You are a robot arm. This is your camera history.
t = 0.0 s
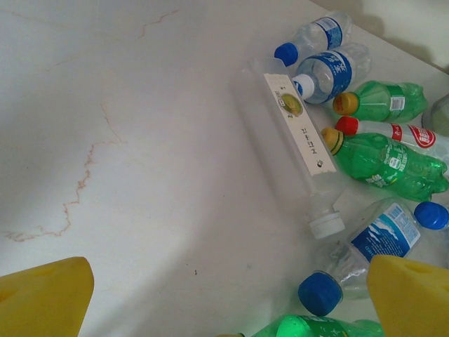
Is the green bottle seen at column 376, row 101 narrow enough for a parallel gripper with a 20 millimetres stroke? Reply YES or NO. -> NO
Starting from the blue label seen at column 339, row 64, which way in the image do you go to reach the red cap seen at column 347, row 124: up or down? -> down
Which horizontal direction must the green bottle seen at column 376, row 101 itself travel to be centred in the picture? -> left
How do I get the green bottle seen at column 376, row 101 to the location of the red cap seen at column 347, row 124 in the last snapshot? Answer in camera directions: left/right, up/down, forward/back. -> 43 millimetres to the left, 32 millimetres down and 7 millimetres back
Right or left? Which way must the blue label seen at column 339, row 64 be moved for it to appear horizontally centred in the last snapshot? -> left
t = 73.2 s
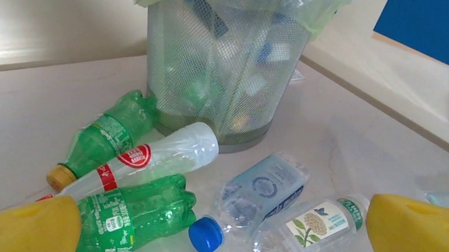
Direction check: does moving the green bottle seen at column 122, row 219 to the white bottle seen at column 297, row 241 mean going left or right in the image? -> right
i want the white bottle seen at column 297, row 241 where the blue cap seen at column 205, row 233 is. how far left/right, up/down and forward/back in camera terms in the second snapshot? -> 83 millimetres to the left, 2 millimetres up and 13 millimetres forward
